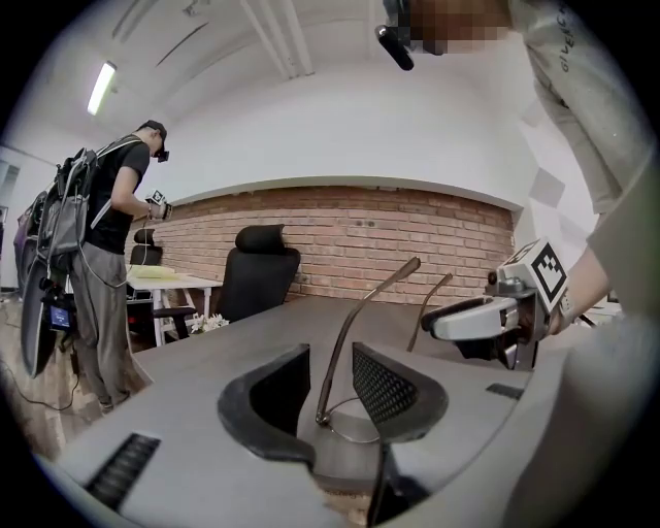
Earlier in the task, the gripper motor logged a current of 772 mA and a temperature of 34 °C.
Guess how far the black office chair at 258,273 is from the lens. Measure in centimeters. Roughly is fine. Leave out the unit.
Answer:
81
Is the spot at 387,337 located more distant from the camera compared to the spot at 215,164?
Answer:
no
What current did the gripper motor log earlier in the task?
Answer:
The gripper motor logged a current of 772 mA.
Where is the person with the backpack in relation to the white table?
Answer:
The person with the backpack is standing next to the white table, to its left.
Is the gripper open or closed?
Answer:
The gripper is open, with a gap between its two jaws.
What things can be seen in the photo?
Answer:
In view are a pair of glasses, a grey table, black office chairs, a white table, a brick wall, a ceiling light, two people, a backpack and hand-held devices with black-and-white markers.
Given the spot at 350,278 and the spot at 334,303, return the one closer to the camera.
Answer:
spot at 334,303
